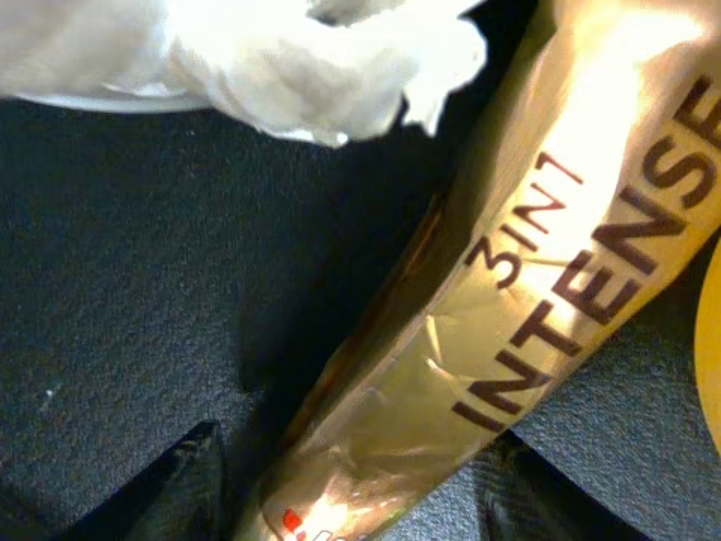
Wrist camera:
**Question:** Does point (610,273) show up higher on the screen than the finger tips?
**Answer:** Yes.

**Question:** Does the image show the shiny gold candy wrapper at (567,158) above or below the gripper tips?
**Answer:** Above.

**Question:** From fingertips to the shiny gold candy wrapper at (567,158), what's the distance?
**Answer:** Roughly 6.5 cm.

